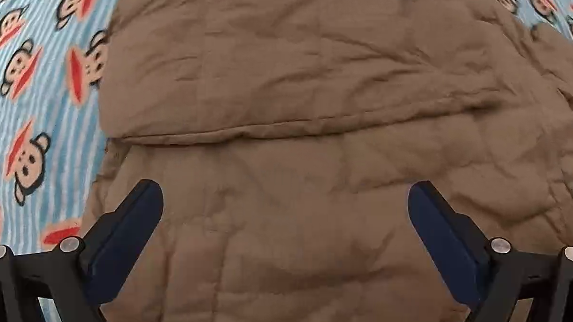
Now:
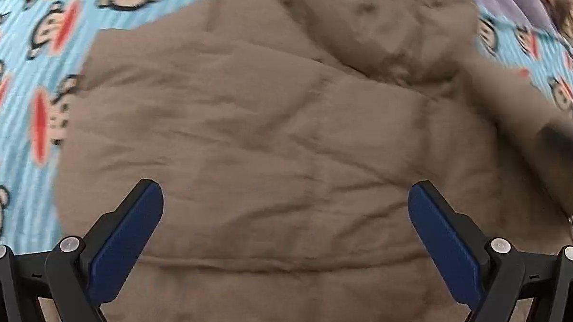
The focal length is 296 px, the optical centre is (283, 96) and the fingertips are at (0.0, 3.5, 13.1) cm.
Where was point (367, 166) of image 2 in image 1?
[364, 43]
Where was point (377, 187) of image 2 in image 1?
[375, 58]
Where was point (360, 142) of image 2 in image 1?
[354, 26]
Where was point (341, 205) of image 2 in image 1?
[347, 71]
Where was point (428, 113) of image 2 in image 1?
[408, 7]
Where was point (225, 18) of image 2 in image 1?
out of view
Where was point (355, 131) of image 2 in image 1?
[348, 18]
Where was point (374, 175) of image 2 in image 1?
[372, 50]
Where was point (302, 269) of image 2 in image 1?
[327, 132]
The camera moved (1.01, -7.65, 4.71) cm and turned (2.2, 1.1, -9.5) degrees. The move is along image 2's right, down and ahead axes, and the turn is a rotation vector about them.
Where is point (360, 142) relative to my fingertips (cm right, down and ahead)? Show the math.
Match in image 1: (354, 26)
Lens distortion: small
Corrected for the turn = (354, 26) rotated by (-2.2, -1.1, 9.5) degrees = (357, 50)
Parallax in y = 50 - 142 = -92 px
Pixels from centre = 50 - 96 = -46 px
Depth = (focal length * move down - pixels from centre * move ahead) / parallax = (296 * (-7.65) - (-46) * 4.71) / (-92) = (-2264.4 - (-216.66)) / (-92) = -2047.74 / (-92) = 22.3 cm
Right of the camera = (x - centre x) * depth / focal length = (360 - 283) * 22.3 / 296 = 5.8 cm
Down from the camera = (y - centre y) * depth / focal length = (142 - 96) * 22.3 / 296 = 3.5 cm
Offset = (right, down, depth) - fingertips = (5.8, 3.5, 22.3) - (0.0, 3.5, 13.1) = (5.8, 0.0, 9.2) cm
Would the fingertips close on that exact spot? no
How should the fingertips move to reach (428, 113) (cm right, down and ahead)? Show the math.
Match in image 1: (408, 7)
Lens distortion: too large to triangulate
Depth ≈ 25.3 cm
Right of the camera ≈ 13.6 cm
Down from the camera ≈ 1.5 cm
Offset = (right, down, depth) - fingertips = (13.6, 1.5, 25.3) - (0.0, 3.5, 13.1) = (13.6, -2.0, 12.2) cm
Would the fingertips close on that exact spot? no
